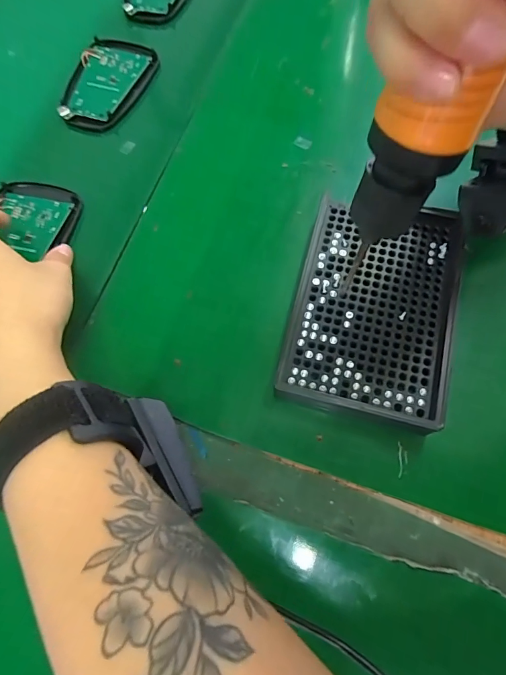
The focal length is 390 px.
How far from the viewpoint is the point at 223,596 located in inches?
4.45

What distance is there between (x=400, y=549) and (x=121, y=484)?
152 millimetres

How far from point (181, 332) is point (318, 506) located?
13.2cm

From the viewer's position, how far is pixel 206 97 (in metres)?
0.325

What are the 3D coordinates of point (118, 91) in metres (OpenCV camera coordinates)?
(-0.112, -0.205, 0.323)

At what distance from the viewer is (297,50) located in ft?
1.107

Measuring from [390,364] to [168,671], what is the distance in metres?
0.175

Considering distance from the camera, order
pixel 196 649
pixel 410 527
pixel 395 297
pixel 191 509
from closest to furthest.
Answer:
pixel 196 649 → pixel 191 509 → pixel 410 527 → pixel 395 297

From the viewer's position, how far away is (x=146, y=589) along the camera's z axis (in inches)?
4.21

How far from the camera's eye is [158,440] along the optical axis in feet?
0.640

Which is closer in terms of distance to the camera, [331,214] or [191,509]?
[191,509]

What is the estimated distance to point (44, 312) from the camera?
0.196 metres

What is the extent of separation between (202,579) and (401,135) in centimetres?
15.0

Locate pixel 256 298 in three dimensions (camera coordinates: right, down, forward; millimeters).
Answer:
(2, -26, 258)

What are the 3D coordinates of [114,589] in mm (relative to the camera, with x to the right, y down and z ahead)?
(-38, 69, 107)

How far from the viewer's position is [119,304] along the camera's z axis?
0.254m

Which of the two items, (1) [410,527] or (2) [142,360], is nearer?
(1) [410,527]

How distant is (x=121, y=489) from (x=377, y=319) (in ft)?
0.552

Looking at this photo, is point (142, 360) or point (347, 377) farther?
point (142, 360)

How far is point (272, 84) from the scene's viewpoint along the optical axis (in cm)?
32.8

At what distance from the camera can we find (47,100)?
85.1 cm

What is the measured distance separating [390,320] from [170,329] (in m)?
0.137

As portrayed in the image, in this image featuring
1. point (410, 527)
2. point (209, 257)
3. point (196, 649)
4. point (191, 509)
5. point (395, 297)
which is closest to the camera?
point (196, 649)
